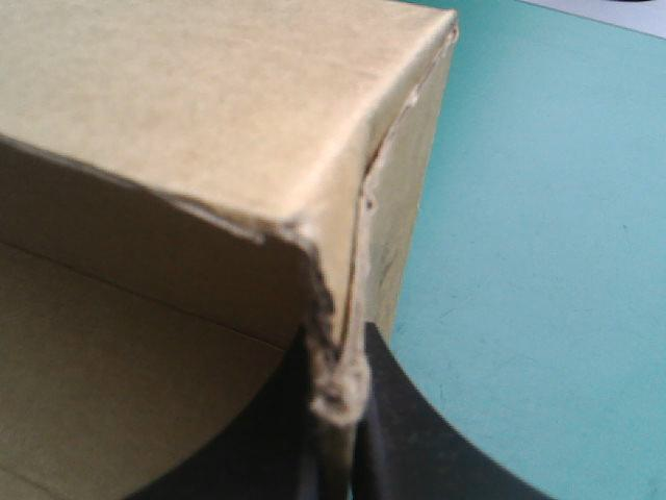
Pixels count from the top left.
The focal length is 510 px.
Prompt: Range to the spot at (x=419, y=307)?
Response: Roughly 28.0 cm from the viewpoint.

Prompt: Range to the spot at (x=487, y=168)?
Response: Roughly 34.2 cm from the viewpoint.

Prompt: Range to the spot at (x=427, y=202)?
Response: Roughly 32.5 cm from the viewpoint.

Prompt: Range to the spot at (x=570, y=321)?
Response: Roughly 27.5 cm from the viewpoint.

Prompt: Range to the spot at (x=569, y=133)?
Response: Roughly 36.1 cm from the viewpoint.

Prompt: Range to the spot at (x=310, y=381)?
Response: Roughly 9.1 cm from the viewpoint.

